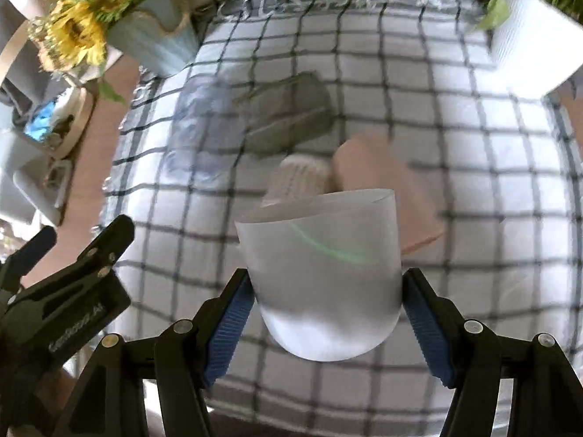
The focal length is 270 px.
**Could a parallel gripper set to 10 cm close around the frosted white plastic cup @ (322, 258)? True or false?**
true

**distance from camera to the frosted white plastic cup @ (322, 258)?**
roughly 8.4 cm

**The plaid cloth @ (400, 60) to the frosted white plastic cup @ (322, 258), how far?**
roughly 32.2 cm

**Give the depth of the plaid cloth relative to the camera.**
roughly 31.3 cm

